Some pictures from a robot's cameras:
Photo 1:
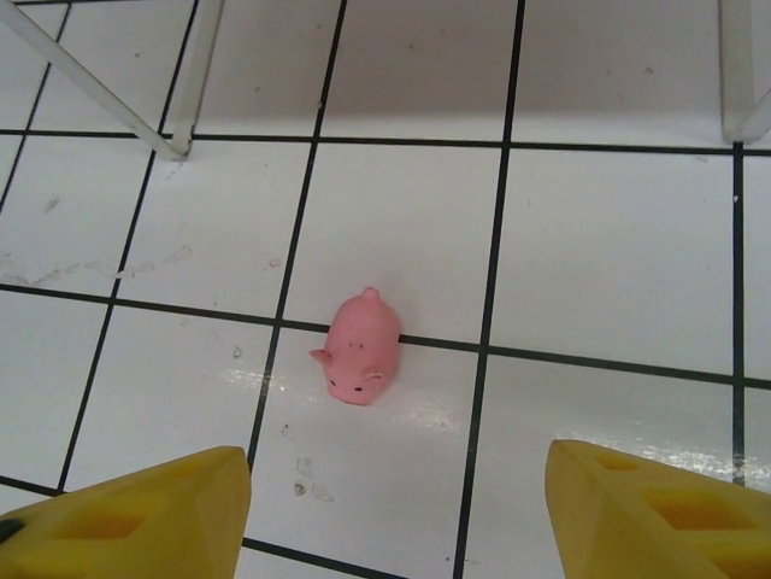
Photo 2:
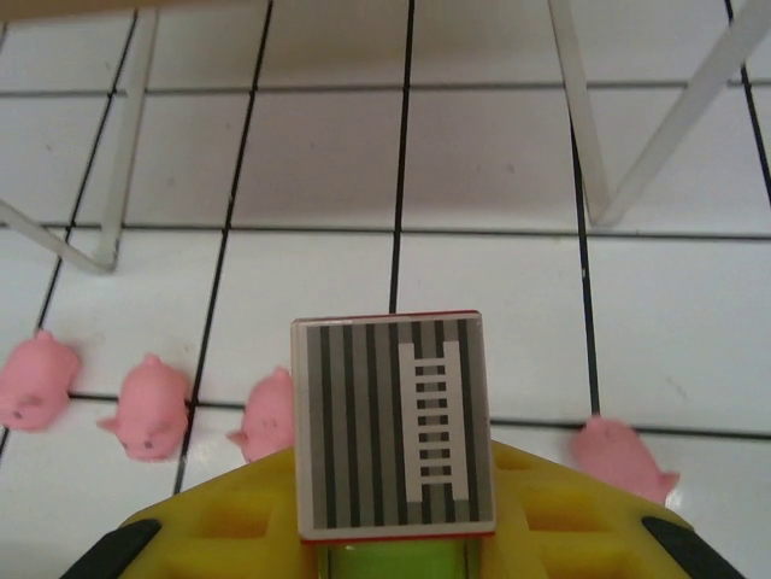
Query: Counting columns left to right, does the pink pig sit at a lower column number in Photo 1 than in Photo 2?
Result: no
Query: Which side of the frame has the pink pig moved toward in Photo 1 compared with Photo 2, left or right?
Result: right
